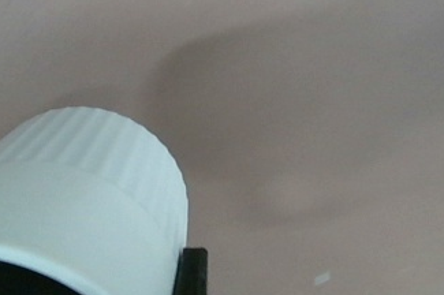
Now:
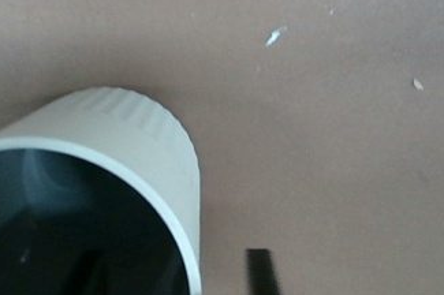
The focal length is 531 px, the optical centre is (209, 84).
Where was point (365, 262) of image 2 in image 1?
[335, 127]
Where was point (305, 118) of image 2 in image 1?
[245, 25]
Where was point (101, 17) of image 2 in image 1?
out of view
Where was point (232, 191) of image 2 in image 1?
[208, 102]
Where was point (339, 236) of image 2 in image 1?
[306, 113]
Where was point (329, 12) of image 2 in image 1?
out of view
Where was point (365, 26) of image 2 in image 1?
out of view
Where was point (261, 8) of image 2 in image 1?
out of view
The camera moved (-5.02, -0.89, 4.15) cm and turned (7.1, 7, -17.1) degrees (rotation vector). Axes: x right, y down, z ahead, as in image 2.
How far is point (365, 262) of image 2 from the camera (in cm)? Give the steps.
Match in image 1: (335, 127)
Lens distortion: small
With the camera's turn undone = (335, 127) rotated by (-7.1, -7, 17.1) degrees = (243, 218)
Parallax in x = 243 - 365 = -122 px
Pixels from centre = 243 - 209 = 34 px
Depth = (focal length · move right - pixels from centre · move ahead) / parallax = (531 · (-5.02) - 34 · 4.15) / (-122) = (-2665.62 - 141.1) / (-122) = -2806.72 / (-122) = 23.0 cm
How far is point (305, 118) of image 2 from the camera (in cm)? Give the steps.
Match in image 1: (245, 25)
Lens distortion: small
With the camera's turn undone = (245, 25) rotated by (-7.1, -7, 17.1) degrees = (187, 94)
Parallax in x = 187 - 305 = -118 px
Pixels from centre = 187 - 209 = -22 px
Depth = (focal length · move right - pixels from centre · move ahead) / parallax = (531 · (-5.02) - (-22) · 4.15) / (-118) = (-2665.62 - (-91.3)) / (-118) = -2574.32 / (-118) = 21.8 cm
